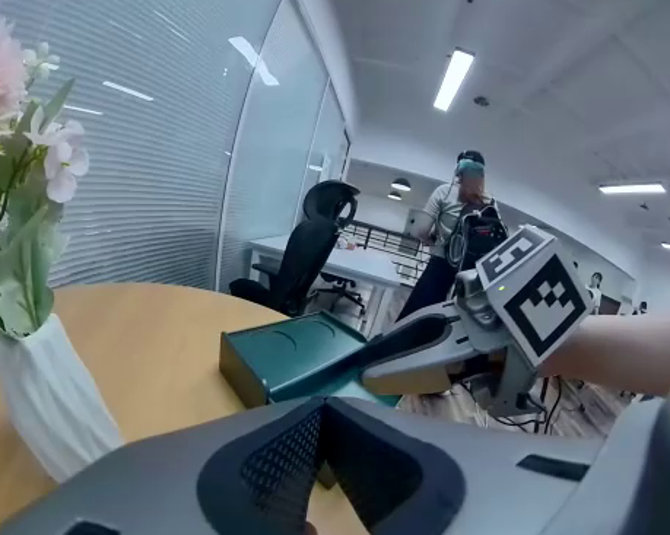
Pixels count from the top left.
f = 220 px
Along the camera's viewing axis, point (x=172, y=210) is eighty centimetres out.
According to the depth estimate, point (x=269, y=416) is eight centimetres from the camera.
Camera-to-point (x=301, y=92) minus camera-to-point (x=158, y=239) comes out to seventy-six centimetres.
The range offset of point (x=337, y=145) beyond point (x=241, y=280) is two hundred four centimetres.
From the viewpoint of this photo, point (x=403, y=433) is six centimetres away.
